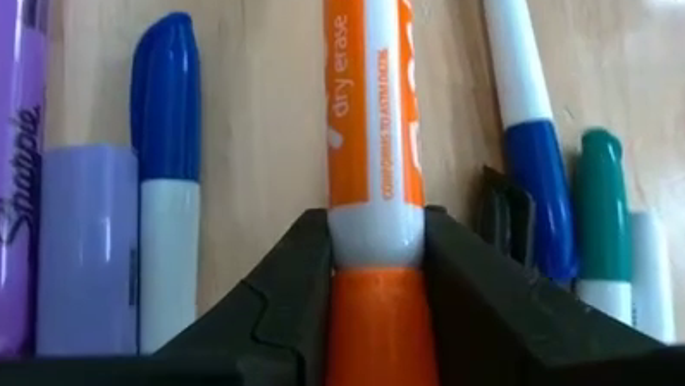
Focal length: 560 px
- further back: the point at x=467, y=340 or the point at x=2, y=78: the point at x=2, y=78
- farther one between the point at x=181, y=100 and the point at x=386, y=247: the point at x=181, y=100
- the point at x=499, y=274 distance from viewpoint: 3.2 inches
